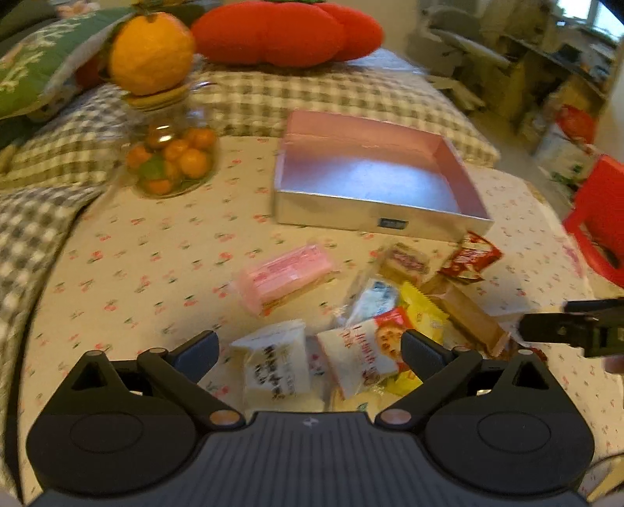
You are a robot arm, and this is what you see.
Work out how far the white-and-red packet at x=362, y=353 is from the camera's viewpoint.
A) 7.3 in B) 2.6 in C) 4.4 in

A

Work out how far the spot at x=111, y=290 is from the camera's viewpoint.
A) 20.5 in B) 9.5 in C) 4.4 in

B

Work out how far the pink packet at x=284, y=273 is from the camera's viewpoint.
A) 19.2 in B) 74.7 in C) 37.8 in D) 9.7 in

D

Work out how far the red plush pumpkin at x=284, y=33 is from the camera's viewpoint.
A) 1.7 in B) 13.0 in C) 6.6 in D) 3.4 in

B

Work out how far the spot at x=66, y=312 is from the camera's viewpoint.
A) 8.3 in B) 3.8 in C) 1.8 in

A

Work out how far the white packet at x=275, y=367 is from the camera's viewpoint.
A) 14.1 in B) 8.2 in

B

